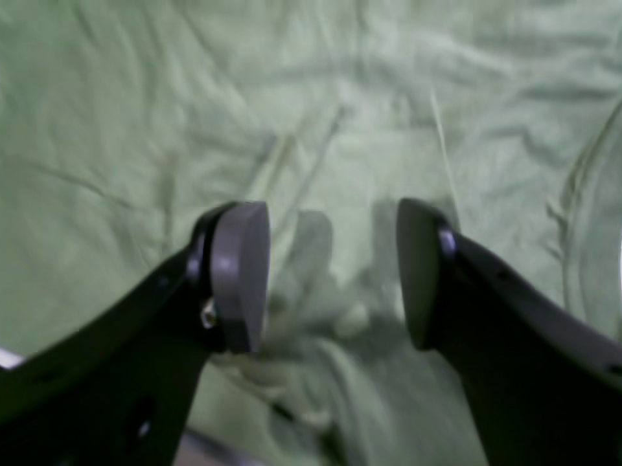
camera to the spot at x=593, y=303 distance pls 179 millimeters
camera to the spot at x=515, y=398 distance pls 64 millimeters
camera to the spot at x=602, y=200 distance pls 183 millimeters
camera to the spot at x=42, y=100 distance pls 208 millimeters
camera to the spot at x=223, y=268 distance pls 82 millimeters
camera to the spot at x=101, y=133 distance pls 207 millimeters
